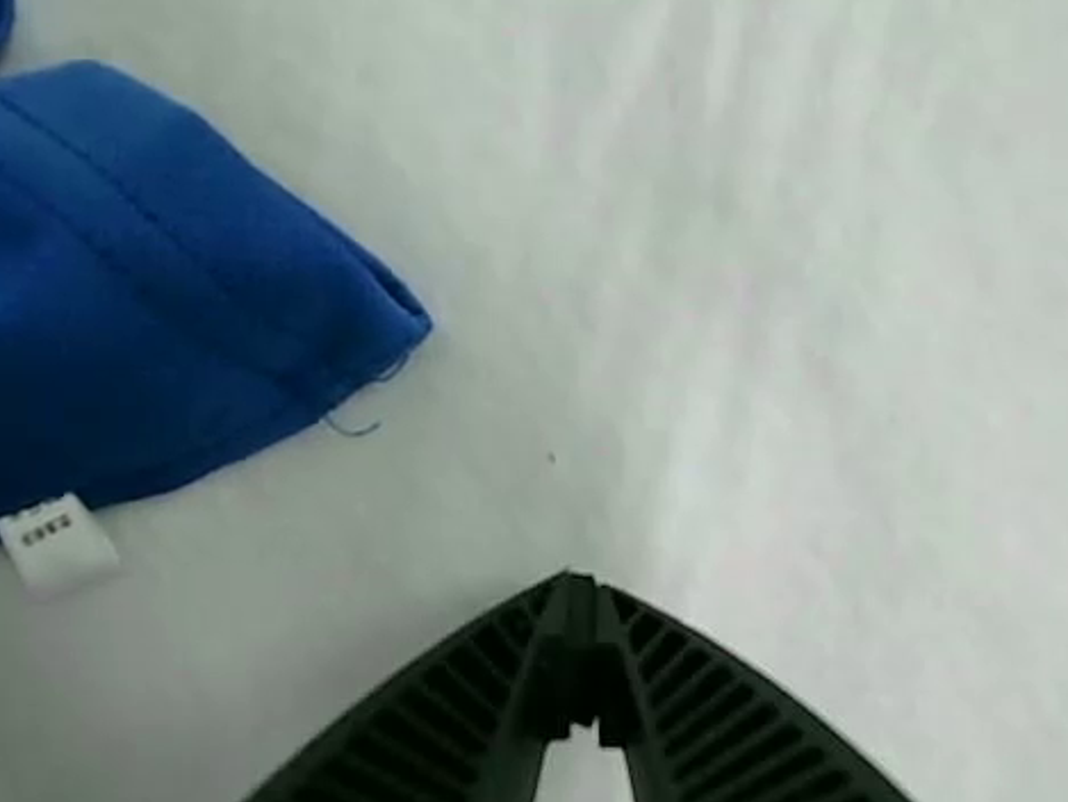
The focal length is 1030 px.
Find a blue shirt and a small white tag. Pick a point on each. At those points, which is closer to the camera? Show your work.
Blue shirt: pixel (101, 301), depth ≈ 10.7 cm
Small white tag: pixel (55, 543), depth ≈ 14.0 cm
Compare the depths: 10.7 < 14.0
Closer: blue shirt
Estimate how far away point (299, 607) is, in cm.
13.9
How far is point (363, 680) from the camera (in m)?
0.14
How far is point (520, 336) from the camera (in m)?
0.13
